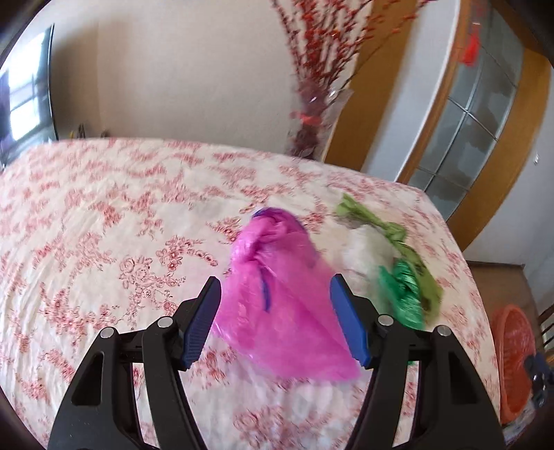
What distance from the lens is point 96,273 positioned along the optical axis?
0.487ft

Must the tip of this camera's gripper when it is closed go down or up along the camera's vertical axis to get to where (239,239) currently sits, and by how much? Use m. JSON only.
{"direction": "up", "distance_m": 0.024}

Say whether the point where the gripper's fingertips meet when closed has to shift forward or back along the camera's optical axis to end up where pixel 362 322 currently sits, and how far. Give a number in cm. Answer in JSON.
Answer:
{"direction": "back", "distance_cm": 5.7}

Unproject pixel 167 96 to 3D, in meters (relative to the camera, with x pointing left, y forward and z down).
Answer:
(0.409, 0.622, -0.483)

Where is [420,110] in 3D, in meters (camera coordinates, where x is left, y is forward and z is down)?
(-0.567, 0.608, -0.452)

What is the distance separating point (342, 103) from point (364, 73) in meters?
0.33

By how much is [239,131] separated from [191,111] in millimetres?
204

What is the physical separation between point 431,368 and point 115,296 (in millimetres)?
219

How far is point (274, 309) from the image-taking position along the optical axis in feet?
0.40

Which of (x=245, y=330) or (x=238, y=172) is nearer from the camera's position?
(x=245, y=330)

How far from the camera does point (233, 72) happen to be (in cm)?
57.7

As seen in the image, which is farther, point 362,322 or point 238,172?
point 238,172

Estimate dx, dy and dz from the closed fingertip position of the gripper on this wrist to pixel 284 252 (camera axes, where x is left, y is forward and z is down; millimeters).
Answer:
(-6, 24, -15)

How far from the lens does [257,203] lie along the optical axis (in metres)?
0.26

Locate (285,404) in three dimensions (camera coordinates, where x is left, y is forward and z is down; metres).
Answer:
(-0.007, 0.115, 0.131)

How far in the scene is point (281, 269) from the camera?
14.2 centimetres

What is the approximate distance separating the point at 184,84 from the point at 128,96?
27.2 cm

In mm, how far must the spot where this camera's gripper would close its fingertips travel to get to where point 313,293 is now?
29

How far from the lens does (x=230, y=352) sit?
137 millimetres

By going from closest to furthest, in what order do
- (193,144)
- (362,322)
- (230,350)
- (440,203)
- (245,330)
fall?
1. (362,322)
2. (245,330)
3. (230,350)
4. (193,144)
5. (440,203)

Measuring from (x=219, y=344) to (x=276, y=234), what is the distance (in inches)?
3.82

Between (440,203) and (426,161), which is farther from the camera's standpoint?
(440,203)

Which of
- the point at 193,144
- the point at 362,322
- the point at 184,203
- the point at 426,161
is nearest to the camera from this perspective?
the point at 362,322

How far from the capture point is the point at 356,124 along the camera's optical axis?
681 millimetres

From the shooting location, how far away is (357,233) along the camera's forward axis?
0.20 meters

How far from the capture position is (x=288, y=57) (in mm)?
541

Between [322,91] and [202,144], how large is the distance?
25.2 centimetres
